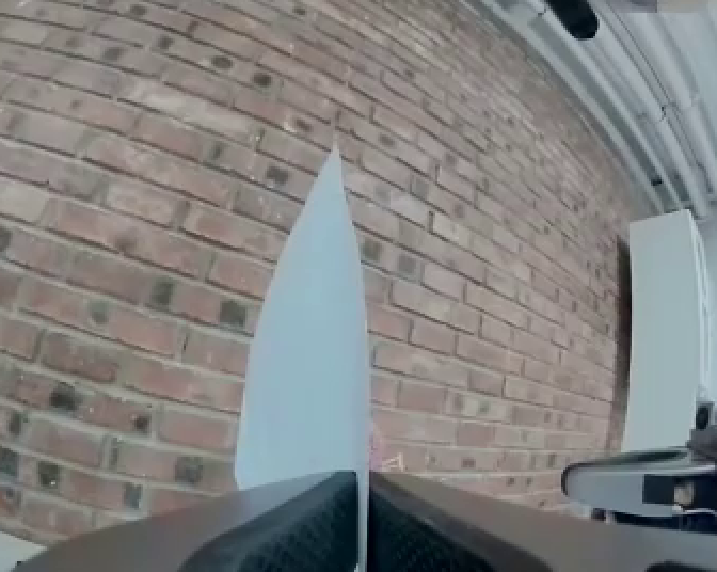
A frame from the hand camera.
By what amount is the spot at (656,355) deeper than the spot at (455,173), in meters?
0.198
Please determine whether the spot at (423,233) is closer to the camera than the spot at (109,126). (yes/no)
No.
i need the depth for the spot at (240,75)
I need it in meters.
0.532
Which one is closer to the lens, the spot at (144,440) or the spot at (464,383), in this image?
spot at (144,440)
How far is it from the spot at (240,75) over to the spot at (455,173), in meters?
0.515
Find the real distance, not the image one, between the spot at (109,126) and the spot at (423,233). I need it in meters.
0.601
